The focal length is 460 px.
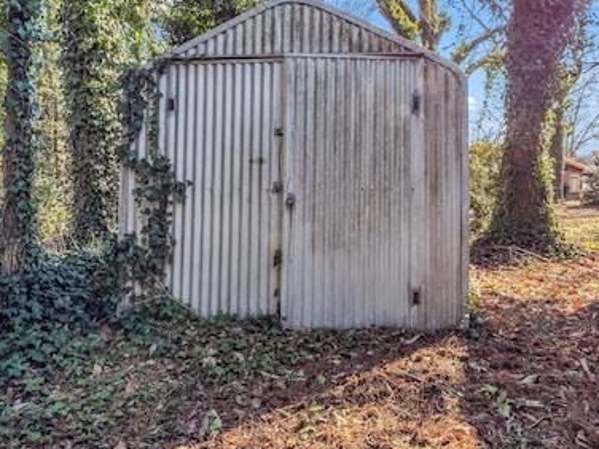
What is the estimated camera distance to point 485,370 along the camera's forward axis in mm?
3439

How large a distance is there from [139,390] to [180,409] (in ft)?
1.33

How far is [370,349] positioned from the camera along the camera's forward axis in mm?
3818

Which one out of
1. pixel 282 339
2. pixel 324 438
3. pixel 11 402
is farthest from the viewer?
pixel 282 339

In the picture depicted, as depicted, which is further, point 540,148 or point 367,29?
point 540,148

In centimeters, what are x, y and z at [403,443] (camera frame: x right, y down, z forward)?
(59, 120, 265)

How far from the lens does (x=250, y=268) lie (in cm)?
431

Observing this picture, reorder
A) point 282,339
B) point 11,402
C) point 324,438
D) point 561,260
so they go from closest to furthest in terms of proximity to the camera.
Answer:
point 324,438 < point 11,402 < point 282,339 < point 561,260

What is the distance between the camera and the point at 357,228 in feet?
13.3

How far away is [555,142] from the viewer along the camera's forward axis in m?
14.1

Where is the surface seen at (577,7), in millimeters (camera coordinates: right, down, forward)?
(4046, -3159, 6126)

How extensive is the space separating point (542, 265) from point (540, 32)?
3.31 meters

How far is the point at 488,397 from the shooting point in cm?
307

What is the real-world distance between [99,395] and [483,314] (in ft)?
10.9

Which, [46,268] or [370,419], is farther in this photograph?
[46,268]

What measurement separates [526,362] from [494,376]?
38 centimetres

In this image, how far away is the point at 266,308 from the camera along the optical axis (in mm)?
4306

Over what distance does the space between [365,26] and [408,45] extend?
0.43 meters

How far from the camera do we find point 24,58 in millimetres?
3939

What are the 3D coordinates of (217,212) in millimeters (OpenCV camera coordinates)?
(-727, -128, 4294)

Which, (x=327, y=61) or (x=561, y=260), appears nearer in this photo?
(x=327, y=61)

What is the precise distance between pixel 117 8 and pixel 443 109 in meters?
5.38

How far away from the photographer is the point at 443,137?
155 inches
